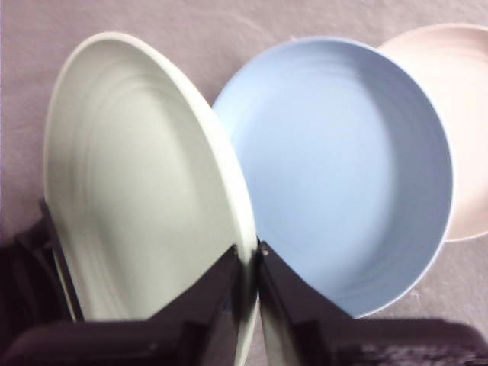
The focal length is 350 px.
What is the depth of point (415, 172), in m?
0.216
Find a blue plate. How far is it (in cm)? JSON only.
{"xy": [338, 136], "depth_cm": 25.5}
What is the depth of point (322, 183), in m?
0.265
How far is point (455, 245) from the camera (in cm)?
39.6
